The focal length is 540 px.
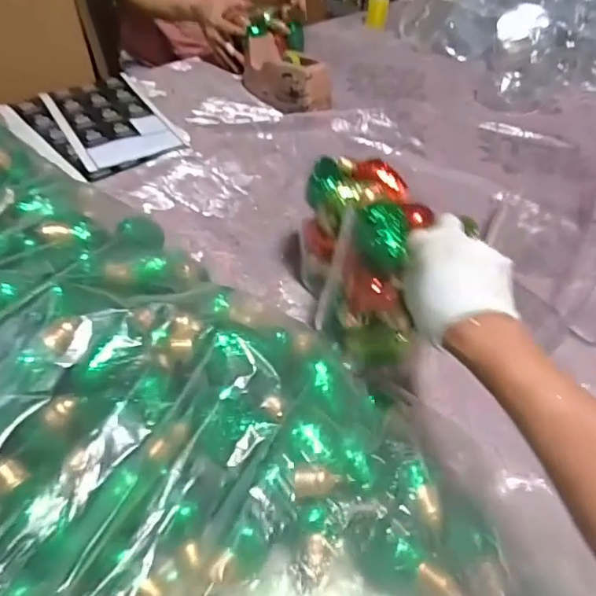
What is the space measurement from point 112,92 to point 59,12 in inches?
16.96

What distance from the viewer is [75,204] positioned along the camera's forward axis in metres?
0.641

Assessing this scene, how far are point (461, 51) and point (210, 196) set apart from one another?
2.744ft

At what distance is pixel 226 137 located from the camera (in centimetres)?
97.2

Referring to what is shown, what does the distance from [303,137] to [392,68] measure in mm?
340

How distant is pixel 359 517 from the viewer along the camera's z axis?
40.1 centimetres

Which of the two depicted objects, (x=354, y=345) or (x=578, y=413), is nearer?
(x=578, y=413)

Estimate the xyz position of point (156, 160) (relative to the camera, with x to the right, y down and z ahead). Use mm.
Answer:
(-238, -231, 904)

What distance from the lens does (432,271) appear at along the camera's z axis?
1.331 feet

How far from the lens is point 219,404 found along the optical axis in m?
0.429

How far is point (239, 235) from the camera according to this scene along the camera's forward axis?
77.3 cm

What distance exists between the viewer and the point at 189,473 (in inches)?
15.73

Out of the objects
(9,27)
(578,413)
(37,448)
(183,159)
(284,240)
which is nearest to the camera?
(578,413)

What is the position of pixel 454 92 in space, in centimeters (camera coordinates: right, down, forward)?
(32.6, -43.0, 112.2)

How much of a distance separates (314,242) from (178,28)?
98.6 centimetres

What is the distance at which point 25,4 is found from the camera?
4.101 ft

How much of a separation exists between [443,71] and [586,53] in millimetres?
297

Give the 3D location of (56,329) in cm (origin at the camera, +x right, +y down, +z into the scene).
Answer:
(-19.9, 2.6, 44.2)

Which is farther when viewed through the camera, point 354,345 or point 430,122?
point 430,122

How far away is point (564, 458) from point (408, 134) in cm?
80.8

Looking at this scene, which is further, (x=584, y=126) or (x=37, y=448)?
(x=584, y=126)

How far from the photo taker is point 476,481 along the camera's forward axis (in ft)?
1.648

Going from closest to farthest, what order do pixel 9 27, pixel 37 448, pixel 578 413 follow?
pixel 578 413
pixel 37 448
pixel 9 27
